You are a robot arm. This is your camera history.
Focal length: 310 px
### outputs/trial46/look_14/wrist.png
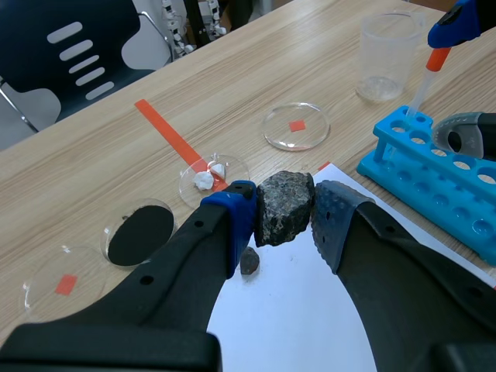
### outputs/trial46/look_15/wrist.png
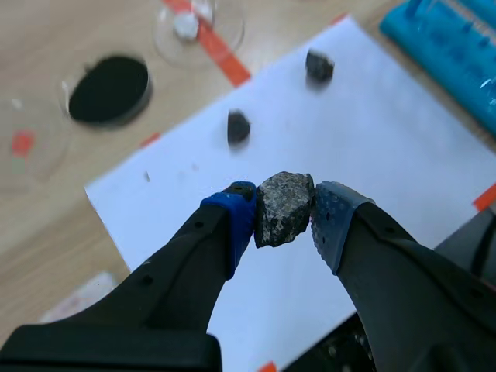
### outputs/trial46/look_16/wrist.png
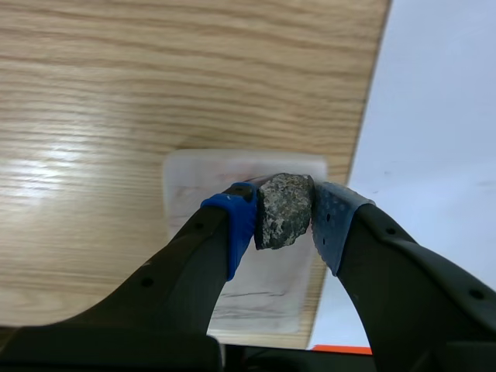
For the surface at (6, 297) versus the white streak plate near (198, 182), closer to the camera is the white streak plate near (198, 182).
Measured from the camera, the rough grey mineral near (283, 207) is 12.3 cm away.
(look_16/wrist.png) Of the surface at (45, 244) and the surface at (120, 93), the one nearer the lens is the surface at (120, 93).
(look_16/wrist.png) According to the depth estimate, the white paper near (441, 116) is 10.6 cm from the camera.
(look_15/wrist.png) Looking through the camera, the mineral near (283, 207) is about 13.2 cm away.
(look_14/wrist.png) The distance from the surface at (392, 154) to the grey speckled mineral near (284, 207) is 26.4 cm.
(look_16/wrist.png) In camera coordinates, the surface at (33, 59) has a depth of 10.1 cm.
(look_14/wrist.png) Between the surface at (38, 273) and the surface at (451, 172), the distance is 42.1 cm.
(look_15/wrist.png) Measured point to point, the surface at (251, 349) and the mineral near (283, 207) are 13.5 cm apart.
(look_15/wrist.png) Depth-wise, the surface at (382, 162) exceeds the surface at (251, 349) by 3.3 cm.
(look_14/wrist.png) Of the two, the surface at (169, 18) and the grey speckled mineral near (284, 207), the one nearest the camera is the grey speckled mineral near (284, 207).
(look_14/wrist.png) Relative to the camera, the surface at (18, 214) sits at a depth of 38.8 cm.
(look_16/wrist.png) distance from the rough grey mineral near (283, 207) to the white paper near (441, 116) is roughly 6.6 cm
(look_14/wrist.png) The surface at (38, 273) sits 33.0 cm from the camera.
